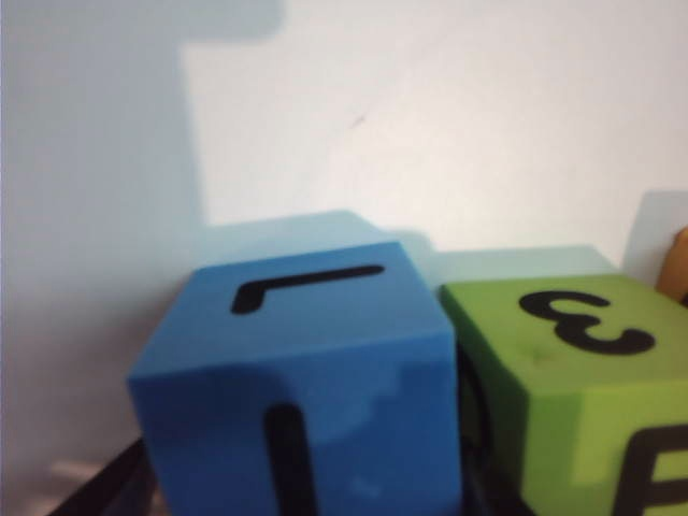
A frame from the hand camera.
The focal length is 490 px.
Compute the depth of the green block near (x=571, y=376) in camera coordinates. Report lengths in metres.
0.083
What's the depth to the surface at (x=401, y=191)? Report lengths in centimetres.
11.9
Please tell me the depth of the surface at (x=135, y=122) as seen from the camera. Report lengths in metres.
0.108
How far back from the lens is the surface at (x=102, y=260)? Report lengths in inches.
4.6
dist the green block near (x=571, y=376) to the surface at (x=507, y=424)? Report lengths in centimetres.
1.4
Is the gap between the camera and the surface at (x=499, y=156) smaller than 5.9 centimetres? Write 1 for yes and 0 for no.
0
